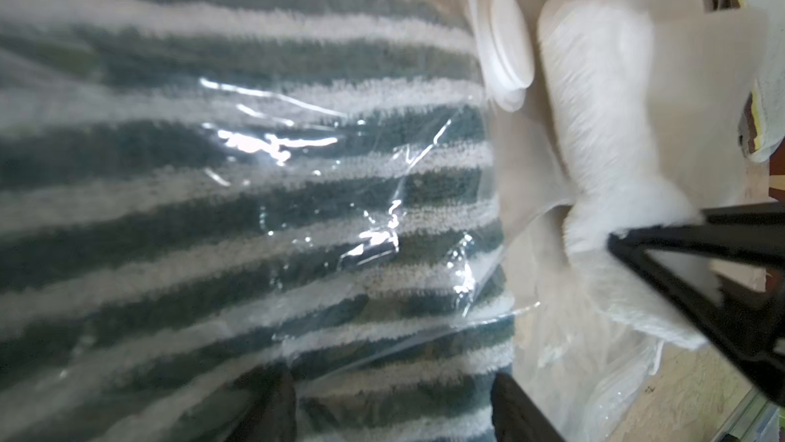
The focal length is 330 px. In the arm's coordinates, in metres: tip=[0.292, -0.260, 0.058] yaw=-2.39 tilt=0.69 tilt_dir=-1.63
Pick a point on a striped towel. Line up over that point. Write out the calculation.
Striped towel: at (121, 169)
Going straight down, the gripper lands at: (387, 383)
Error right in the picture ≈ -0.061 m
Error up in the picture ≈ 0.057 m
Picture right, in the arm's axes = (cos(yaw), sin(yaw)) = (cos(-2.39), sin(-2.39)) = (-0.731, -0.683)
Picture up, in the arm's axes = (-sin(yaw), cos(yaw)) = (0.683, -0.731)
Move = error right * picture right + error up * picture up = -0.061 * (-0.731, -0.683) + 0.057 * (0.683, -0.731) = (0.084, 0.000) m
New position = tip + move = (0.292, -0.260) + (0.084, 0.000) = (0.376, -0.260) m
Distance to move = sqrt(0.084^2 + 0.000^2) = 0.084 m
Lined up before the move (within 0.02 m)? 0.084 >= 0.02, so no
